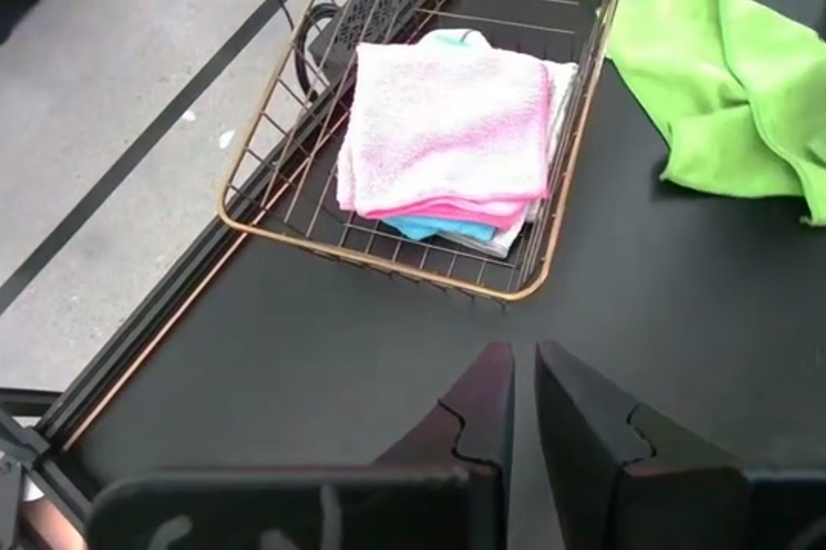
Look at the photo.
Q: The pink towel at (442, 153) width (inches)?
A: 6.1 in
